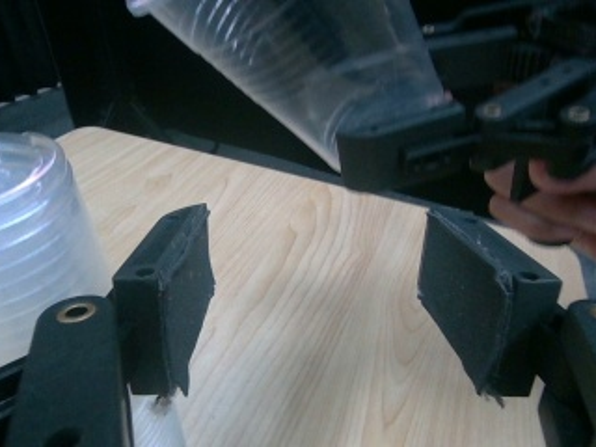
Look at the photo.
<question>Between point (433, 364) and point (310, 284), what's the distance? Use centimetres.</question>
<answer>10.7 cm</answer>
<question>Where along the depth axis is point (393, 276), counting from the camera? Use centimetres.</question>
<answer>34.1 cm</answer>
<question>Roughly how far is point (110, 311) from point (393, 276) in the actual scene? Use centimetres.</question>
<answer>29.6 cm</answer>
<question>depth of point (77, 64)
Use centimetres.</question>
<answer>134.2 cm</answer>
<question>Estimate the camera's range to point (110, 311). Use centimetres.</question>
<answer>6.9 cm</answer>
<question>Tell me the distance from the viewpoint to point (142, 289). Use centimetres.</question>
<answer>7.2 cm</answer>
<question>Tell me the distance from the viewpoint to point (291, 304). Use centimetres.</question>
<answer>31.1 cm</answer>
